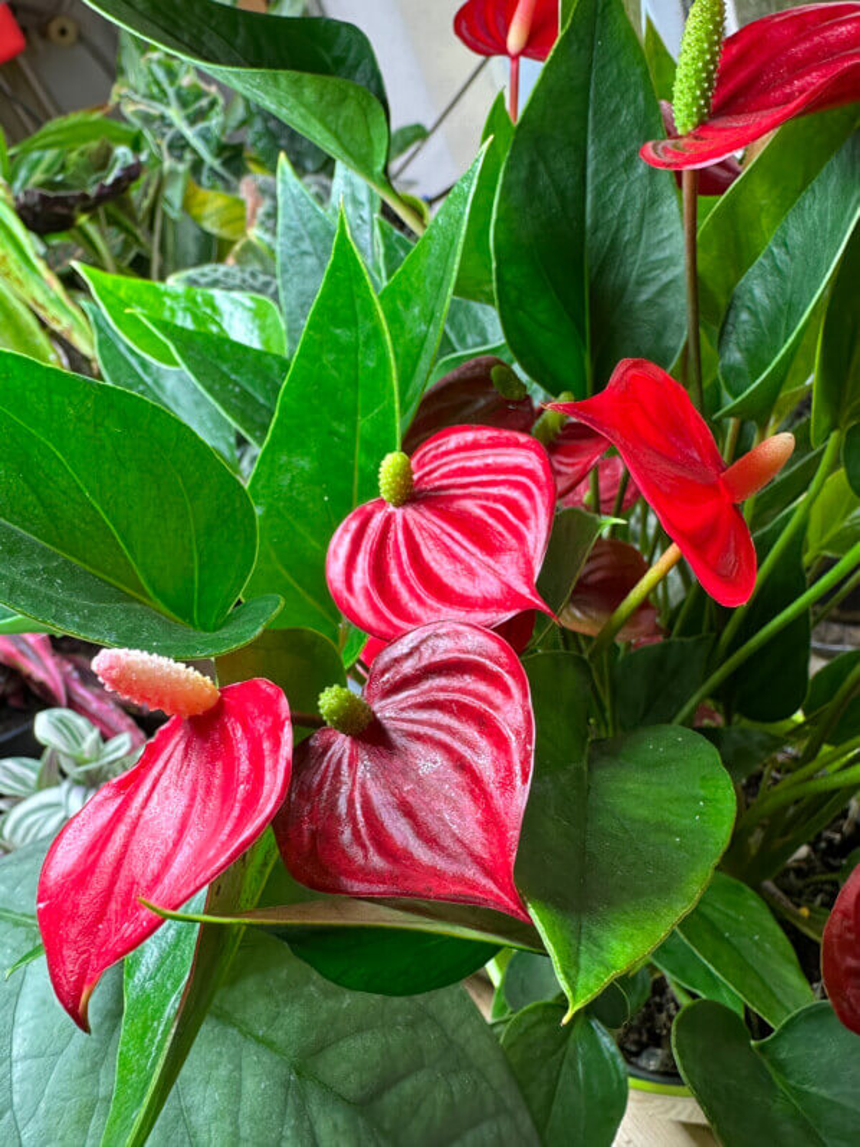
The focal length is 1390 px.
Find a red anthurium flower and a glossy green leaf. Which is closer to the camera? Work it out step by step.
Red anthurium flower: at (161, 818), depth ≈ 33.5 cm
Glossy green leaf: at (325, 439), depth ≈ 41.6 cm
Comparison: 33.5 < 41.6
Answer: red anthurium flower
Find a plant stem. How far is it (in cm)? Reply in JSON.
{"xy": [693, 284], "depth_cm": 42.4}
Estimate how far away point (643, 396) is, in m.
0.364
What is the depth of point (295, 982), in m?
0.398
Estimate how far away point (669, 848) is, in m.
0.349
